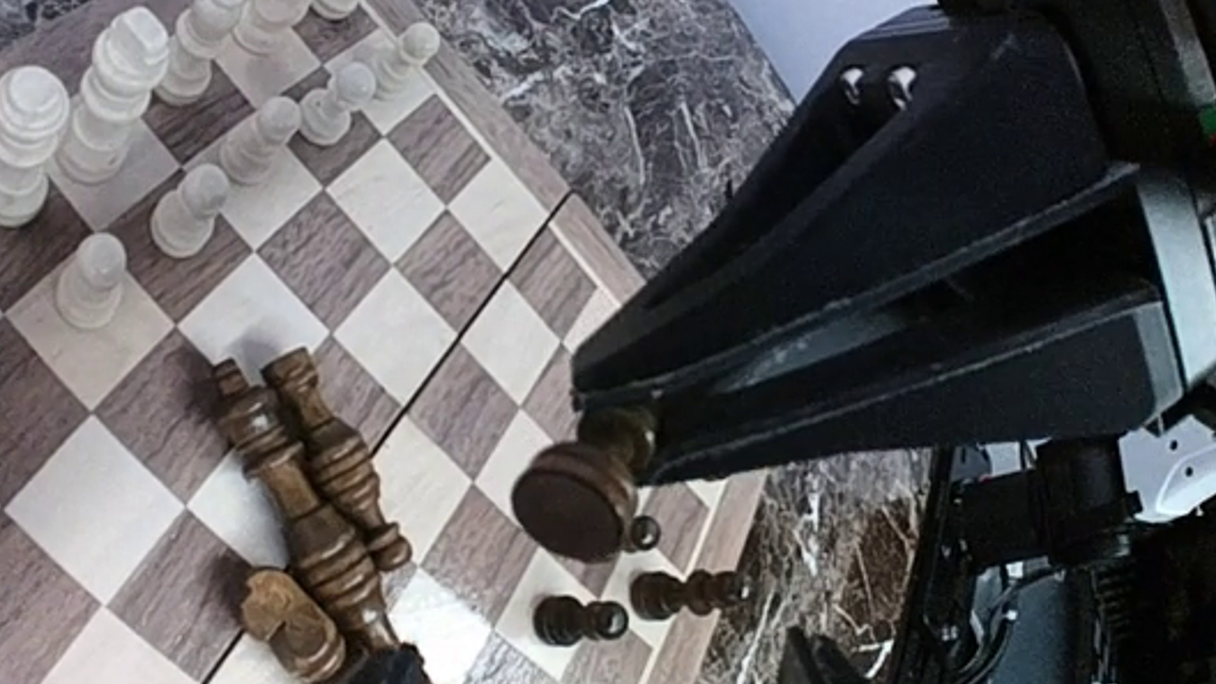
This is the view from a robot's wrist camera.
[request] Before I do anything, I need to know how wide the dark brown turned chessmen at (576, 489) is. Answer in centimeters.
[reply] 1.3 cm
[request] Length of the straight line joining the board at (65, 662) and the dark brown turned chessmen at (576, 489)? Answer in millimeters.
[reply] 125 mm
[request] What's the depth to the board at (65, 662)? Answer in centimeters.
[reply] 12.5 cm
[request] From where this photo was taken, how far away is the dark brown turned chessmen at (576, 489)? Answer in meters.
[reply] 0.094 m
